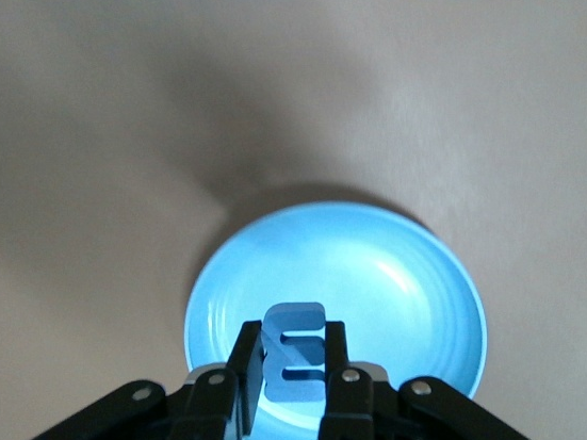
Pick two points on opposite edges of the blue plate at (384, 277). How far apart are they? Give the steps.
Actual size ≈ 17.7 cm
Opposite edges: (198, 279), (482, 306)
Size in the image = √((482 - 198)² + (306 - 279)²) = 285 px
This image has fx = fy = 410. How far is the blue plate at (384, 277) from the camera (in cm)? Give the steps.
Depth = focal length · actual size / size in the image = 410 · 17.7 / 285 = 25.5 cm
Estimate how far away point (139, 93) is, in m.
0.260
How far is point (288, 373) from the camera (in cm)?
14.5
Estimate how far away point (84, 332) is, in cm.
30.0
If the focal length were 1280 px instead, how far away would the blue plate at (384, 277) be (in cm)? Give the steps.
Depth = focal length · actual size / size in the image = 1280 · 17.7 / 285 = 79.5 cm
